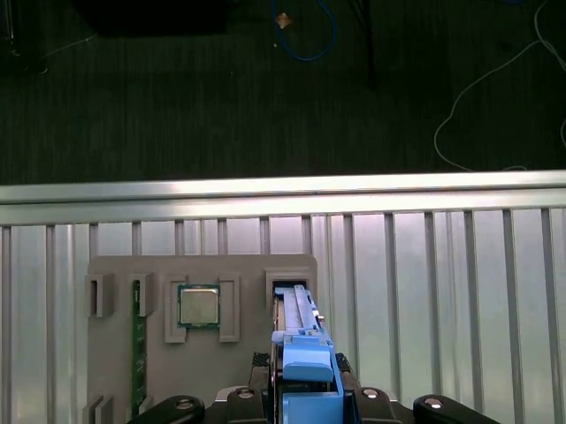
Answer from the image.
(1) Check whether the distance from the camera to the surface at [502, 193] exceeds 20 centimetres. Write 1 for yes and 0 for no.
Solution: 1
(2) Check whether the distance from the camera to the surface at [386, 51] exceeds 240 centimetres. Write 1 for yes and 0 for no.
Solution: 0
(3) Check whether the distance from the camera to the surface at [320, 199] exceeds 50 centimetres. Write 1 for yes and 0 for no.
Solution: 0
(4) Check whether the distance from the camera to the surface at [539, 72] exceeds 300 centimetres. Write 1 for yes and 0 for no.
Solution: 0
